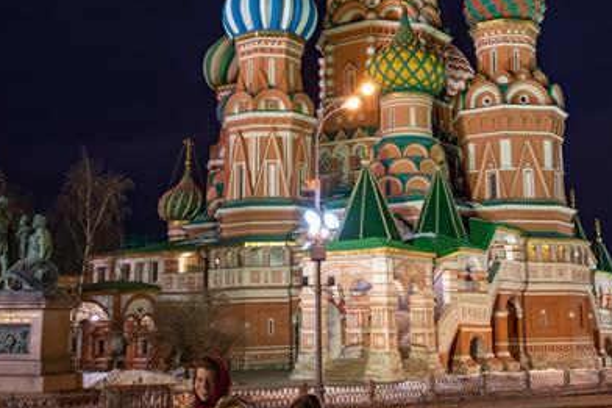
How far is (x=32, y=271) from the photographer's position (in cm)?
2631

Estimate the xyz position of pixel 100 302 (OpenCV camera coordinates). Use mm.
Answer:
(-10859, 5233, 52476)

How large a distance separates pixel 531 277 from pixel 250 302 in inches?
608

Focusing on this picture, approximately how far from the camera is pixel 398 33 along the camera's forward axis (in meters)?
57.8

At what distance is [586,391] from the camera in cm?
4044

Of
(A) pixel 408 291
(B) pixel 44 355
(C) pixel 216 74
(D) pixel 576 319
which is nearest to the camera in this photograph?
(B) pixel 44 355

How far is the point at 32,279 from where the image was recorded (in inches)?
1035

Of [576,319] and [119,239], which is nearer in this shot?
[576,319]

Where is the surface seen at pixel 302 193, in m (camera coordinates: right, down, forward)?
(-0.16, -0.67, 55.84)

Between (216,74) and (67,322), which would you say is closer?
(67,322)

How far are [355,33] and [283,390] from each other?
39610 millimetres

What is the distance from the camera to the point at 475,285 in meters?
48.2

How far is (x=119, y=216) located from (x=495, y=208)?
2593 cm

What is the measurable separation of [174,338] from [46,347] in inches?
850

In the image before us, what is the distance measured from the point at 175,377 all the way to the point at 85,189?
3126 cm

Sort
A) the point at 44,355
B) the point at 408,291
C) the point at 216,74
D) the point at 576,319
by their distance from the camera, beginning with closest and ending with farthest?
the point at 44,355 < the point at 408,291 < the point at 576,319 < the point at 216,74

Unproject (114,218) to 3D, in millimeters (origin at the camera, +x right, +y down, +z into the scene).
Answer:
(-13578, 941, 69980)

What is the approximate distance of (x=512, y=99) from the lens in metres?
54.4

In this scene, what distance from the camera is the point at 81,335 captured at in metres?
52.6

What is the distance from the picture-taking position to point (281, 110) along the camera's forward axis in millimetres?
54878

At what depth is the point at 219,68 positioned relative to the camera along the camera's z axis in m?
69.4

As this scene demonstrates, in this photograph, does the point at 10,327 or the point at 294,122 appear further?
the point at 294,122

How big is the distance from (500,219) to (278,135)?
13.8 meters
